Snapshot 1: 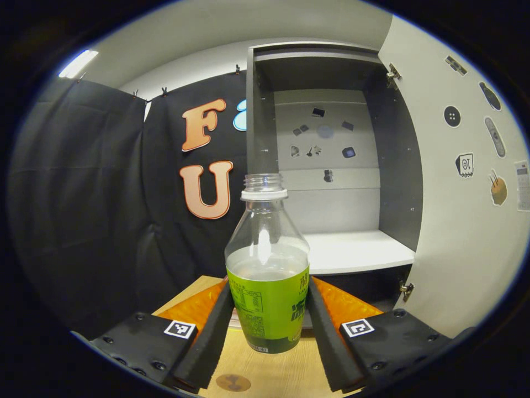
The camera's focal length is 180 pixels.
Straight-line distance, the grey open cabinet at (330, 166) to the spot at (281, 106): 32 cm.
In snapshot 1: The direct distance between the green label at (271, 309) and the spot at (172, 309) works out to 6 cm.
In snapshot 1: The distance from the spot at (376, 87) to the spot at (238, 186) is 71 cm.
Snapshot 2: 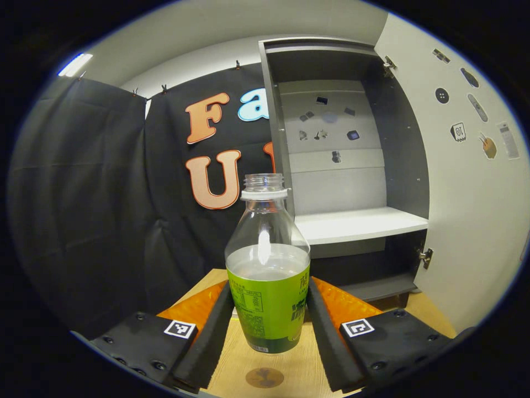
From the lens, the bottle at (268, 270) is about 10 cm away.
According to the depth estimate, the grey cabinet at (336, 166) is 58 cm from the camera.
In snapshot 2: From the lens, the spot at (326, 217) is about 52 cm away.
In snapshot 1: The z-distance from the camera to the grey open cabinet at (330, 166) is 56 cm.
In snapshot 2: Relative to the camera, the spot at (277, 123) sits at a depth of 32 cm.
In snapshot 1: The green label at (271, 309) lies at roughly 9 cm from the camera.
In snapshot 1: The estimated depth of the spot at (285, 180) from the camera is 59 cm.
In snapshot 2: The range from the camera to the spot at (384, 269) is 42 cm.
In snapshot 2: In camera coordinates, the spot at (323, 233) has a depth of 36 cm.
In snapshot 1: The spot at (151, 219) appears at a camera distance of 87 cm.
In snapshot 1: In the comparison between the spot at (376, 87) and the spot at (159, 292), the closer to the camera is the spot at (376, 87).
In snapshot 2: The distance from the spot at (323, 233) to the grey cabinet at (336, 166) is 33 cm.
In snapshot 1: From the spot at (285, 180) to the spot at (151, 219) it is 81 cm.
